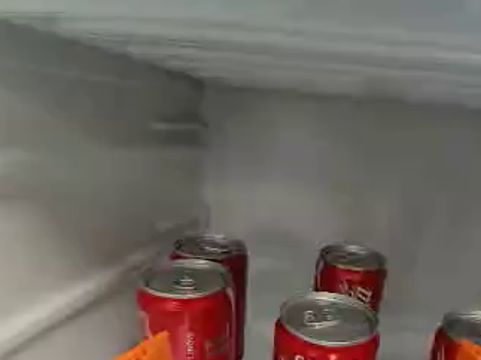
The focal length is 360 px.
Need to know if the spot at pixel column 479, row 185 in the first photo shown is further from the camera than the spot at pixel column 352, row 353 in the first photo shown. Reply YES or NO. YES.
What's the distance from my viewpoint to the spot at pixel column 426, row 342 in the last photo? 34.6 cm.
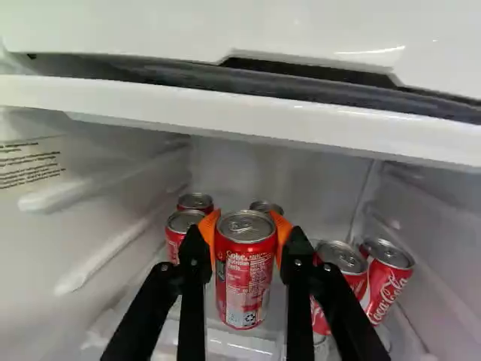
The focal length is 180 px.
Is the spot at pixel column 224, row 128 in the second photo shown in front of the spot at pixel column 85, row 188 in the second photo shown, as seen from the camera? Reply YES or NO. YES.
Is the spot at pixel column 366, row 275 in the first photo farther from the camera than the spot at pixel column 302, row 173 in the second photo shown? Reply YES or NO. NO.
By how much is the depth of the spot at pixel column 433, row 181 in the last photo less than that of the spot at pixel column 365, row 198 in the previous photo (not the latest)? 12.6 cm.
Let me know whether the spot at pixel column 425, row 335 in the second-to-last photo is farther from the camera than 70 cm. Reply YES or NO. NO.
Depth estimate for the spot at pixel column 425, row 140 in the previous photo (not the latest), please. 33.9 cm.
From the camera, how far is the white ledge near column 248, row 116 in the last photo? 8.0 cm.
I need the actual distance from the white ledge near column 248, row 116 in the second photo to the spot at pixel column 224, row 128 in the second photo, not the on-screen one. 1.3 cm.
